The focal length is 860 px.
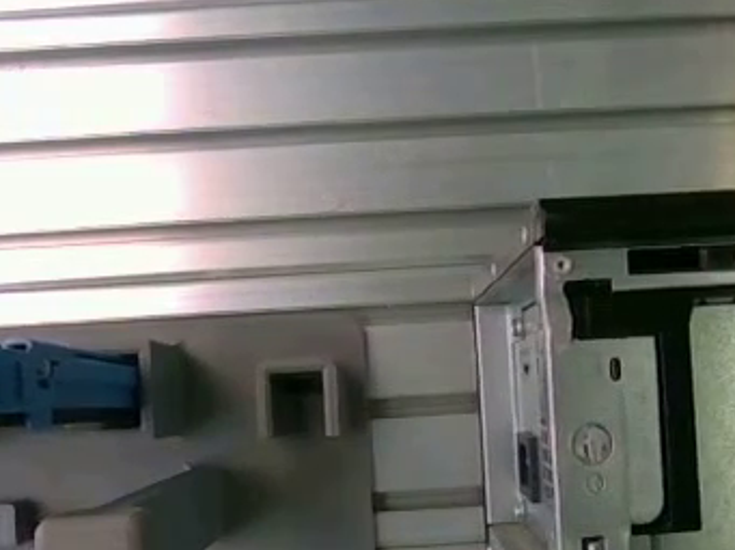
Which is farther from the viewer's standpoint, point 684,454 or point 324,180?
point 324,180

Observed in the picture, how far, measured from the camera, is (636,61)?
1.235 ft

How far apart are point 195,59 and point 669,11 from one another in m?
0.208

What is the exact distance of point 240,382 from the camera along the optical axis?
1.175 ft

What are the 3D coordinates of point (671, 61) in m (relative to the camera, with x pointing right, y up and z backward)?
(0.133, 0.093, -0.376)

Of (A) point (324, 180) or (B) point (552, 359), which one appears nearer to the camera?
(B) point (552, 359)

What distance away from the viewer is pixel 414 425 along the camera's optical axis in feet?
1.177

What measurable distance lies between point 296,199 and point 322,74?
5.6cm

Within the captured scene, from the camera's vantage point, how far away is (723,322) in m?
0.203

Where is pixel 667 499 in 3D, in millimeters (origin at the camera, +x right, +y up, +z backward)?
(69, -51, -188)

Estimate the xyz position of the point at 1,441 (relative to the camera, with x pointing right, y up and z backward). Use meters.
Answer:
(-0.152, -0.069, -0.355)

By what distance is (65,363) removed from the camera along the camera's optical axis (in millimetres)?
256

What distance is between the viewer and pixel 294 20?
383 mm

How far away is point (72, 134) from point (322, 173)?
10.9cm

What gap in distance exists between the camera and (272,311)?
367 mm

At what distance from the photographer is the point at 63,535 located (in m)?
0.215

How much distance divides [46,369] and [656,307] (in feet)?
0.539

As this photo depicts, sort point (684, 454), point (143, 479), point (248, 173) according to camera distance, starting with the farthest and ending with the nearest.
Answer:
point (248, 173), point (143, 479), point (684, 454)

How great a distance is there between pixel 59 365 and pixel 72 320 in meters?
0.126

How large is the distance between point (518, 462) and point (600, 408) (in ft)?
0.478

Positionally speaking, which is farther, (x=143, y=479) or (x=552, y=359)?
(x=143, y=479)

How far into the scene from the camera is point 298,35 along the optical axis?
0.382 m

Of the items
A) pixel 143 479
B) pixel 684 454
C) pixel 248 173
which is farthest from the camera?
pixel 248 173
